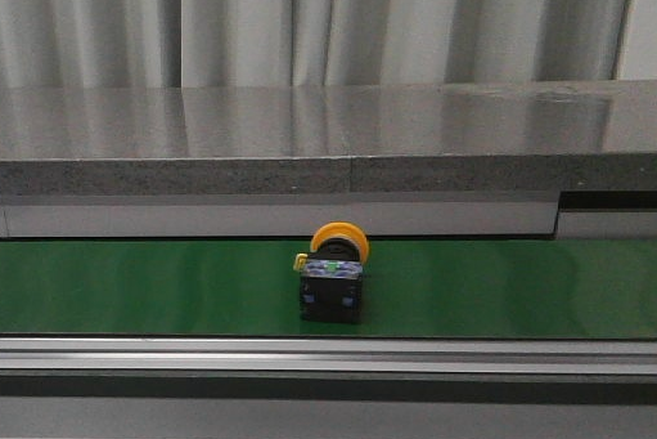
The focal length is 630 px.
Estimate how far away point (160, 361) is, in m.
0.37
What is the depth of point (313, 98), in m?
1.23
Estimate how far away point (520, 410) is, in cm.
40.0
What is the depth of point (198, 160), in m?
0.65
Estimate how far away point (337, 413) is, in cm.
40.1
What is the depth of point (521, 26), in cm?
119.4
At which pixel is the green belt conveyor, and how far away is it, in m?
(192, 305), 0.391 m
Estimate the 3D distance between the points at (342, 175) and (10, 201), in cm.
36.0
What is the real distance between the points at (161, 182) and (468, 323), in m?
0.40
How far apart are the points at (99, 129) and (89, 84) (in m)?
0.09
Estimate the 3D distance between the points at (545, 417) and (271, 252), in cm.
21.4
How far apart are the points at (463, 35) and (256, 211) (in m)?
0.78
